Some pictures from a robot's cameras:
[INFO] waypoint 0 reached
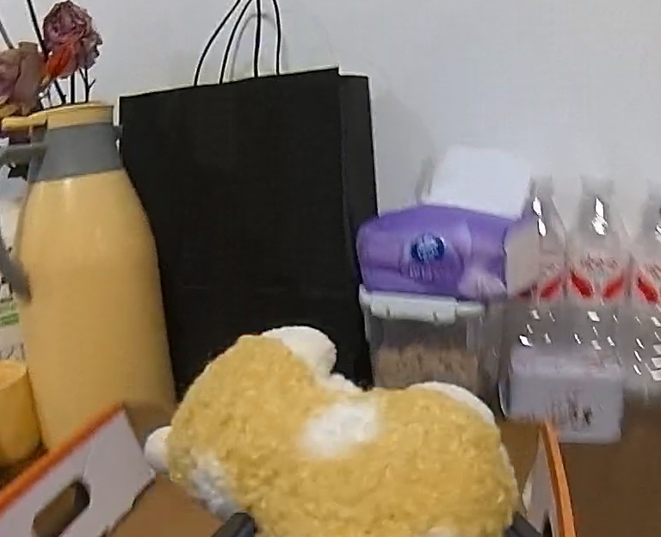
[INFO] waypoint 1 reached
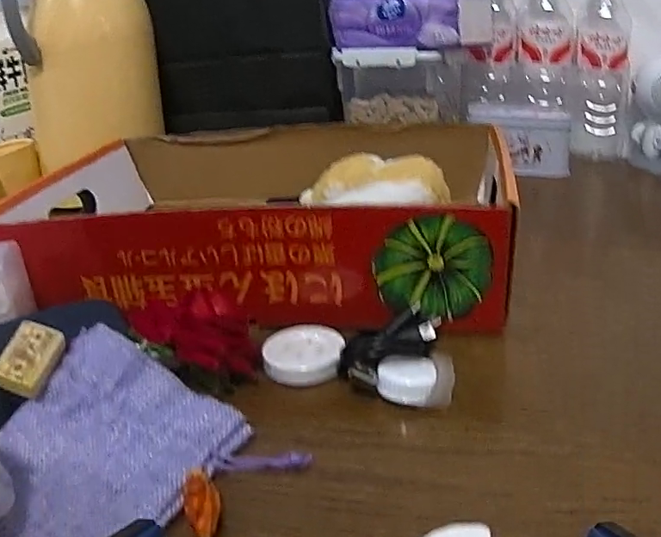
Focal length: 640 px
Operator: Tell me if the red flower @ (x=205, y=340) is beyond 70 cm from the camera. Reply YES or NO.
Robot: NO.
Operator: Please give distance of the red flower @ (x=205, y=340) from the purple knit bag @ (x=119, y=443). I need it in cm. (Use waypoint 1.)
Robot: 6.2 cm.
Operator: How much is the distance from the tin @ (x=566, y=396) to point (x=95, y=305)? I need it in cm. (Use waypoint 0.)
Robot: 41.5 cm.
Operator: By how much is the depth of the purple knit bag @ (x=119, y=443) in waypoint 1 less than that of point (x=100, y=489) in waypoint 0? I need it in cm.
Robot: 18.4 cm.
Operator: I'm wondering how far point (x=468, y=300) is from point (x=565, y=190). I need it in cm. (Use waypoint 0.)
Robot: 19.1 cm.
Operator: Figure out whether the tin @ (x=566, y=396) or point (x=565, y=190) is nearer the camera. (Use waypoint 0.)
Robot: The tin @ (x=566, y=396).
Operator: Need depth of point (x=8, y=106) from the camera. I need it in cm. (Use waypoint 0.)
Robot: 56.3 cm.
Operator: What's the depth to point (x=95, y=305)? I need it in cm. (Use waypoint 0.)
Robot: 52.4 cm.
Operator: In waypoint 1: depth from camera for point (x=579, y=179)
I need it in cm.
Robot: 60.7 cm.
